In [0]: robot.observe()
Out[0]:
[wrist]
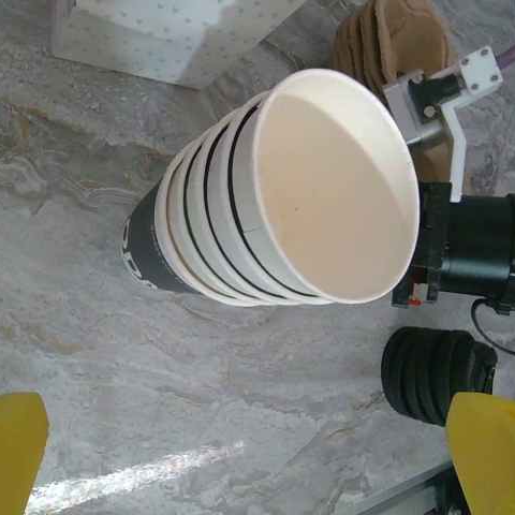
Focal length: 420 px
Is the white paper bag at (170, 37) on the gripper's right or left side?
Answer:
left
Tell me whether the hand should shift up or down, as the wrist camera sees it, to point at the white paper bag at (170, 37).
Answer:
up
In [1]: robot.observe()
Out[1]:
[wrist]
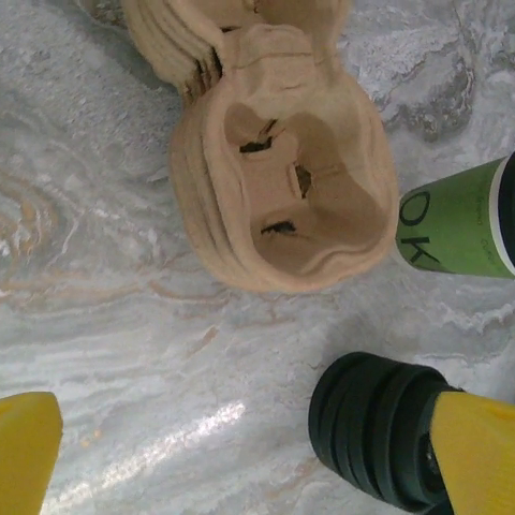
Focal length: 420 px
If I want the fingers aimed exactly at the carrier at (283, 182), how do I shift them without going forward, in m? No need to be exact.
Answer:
0.02 right / 0.01 up
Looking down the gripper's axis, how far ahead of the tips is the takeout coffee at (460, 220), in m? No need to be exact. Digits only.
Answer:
0.18
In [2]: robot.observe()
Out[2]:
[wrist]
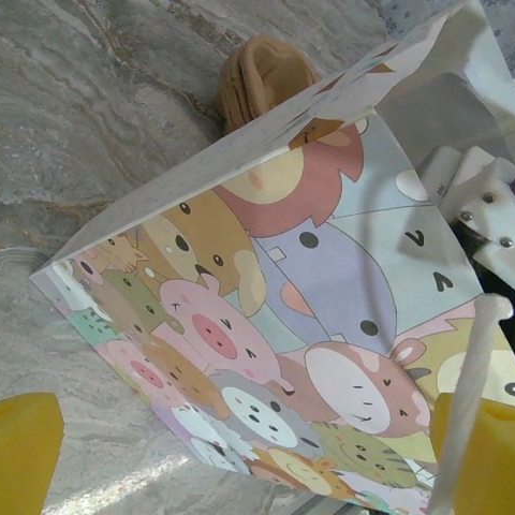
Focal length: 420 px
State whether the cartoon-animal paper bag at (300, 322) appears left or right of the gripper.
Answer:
right
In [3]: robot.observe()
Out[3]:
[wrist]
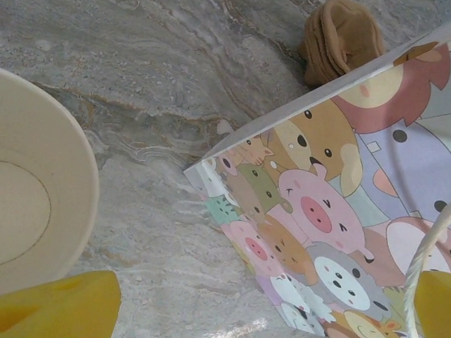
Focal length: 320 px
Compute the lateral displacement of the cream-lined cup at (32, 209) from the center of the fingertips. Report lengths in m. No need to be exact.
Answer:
0.14 left
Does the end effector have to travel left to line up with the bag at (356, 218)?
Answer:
No
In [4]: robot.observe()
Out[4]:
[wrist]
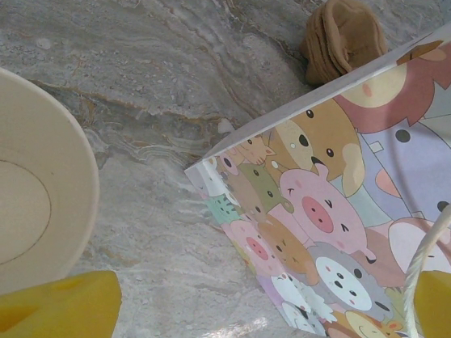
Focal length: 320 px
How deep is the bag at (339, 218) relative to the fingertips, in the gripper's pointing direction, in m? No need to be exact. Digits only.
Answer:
0.09
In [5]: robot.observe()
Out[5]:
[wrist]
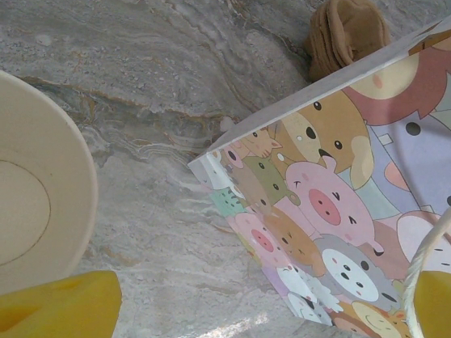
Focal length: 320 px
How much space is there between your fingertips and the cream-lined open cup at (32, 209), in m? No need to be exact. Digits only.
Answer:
0.16
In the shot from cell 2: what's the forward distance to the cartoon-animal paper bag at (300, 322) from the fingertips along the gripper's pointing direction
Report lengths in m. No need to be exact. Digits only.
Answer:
0.07
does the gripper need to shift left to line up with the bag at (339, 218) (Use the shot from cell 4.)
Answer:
No
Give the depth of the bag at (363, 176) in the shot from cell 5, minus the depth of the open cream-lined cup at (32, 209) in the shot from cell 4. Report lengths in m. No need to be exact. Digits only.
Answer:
-0.03
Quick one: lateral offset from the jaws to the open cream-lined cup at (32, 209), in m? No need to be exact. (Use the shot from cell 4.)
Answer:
0.14 left
